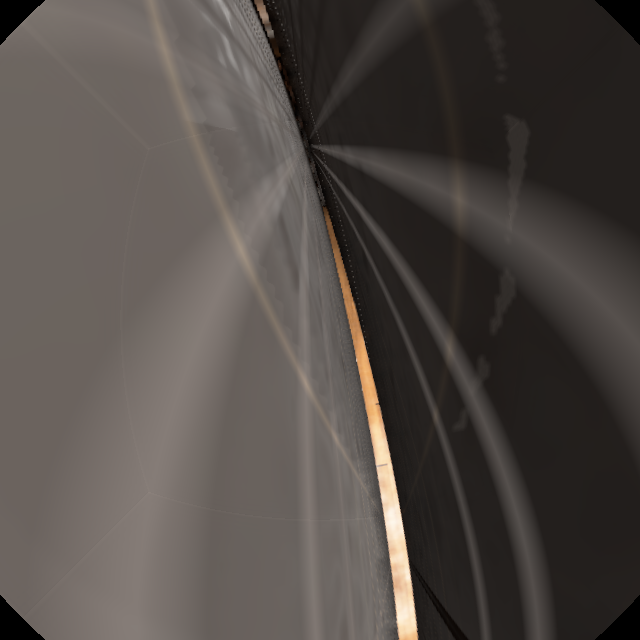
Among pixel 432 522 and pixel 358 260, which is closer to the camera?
pixel 432 522

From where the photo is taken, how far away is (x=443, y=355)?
13.6 cm

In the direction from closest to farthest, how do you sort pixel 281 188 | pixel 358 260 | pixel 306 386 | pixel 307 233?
1. pixel 306 386
2. pixel 281 188
3. pixel 307 233
4. pixel 358 260

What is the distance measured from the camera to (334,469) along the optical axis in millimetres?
149

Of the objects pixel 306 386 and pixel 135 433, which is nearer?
pixel 135 433

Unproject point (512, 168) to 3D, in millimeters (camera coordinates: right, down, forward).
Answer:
(47, -37, 41)

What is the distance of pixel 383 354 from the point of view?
1.712 ft

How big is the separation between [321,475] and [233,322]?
96 mm

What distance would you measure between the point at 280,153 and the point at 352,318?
5.854 ft

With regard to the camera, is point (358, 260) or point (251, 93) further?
point (358, 260)

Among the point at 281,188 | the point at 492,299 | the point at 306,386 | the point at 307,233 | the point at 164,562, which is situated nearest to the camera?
the point at 164,562

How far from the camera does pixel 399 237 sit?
0.173 meters

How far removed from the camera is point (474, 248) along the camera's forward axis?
75mm

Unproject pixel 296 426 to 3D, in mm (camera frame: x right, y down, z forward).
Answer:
(-10, 44, 99)

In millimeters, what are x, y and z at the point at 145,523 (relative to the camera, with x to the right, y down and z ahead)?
(-24, 28, 21)

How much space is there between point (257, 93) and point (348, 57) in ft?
0.383

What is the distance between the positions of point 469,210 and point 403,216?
83 mm

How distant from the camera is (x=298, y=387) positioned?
0.117 m

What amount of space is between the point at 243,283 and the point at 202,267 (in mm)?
25

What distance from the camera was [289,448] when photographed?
0.084 meters

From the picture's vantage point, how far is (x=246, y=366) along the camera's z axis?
0.227 feet

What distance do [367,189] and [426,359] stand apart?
0.577 ft

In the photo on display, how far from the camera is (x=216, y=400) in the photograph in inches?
1.96
